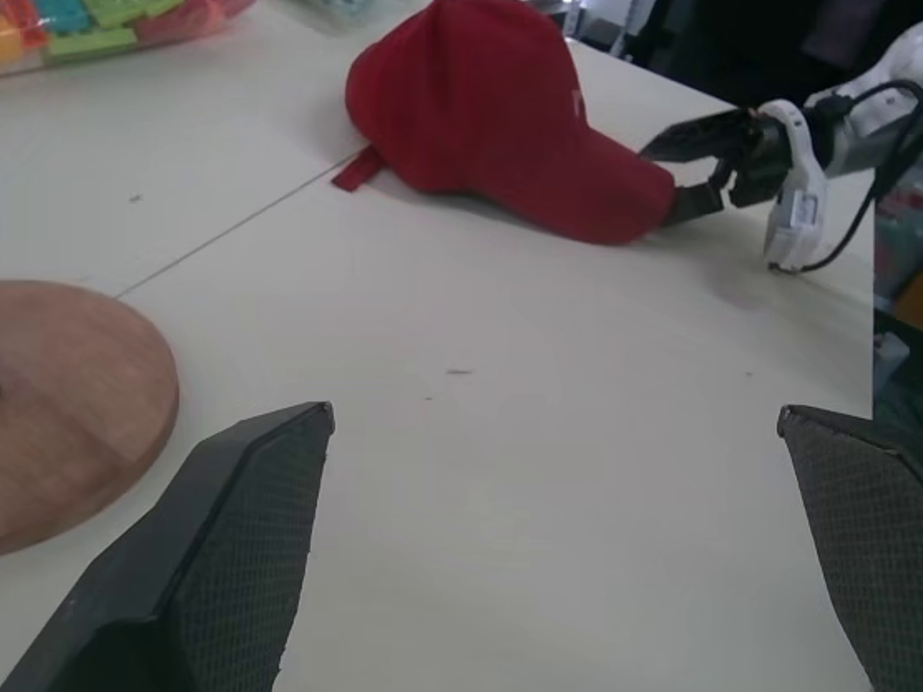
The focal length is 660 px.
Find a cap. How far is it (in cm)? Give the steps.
Location: (483, 110)
Opposite edges: (498, 204), (540, 13)
Size in pixels = sqrt((540 - 498)^2 + (204 - 13)^2) = 196 px
Actual size ≈ 13.7 cm
Distance = focal length * actual size / size in pixels = 660 * 13.7 / 196 = 46.1 cm
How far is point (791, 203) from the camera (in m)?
0.431
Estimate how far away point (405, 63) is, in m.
0.427
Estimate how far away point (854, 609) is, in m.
0.082
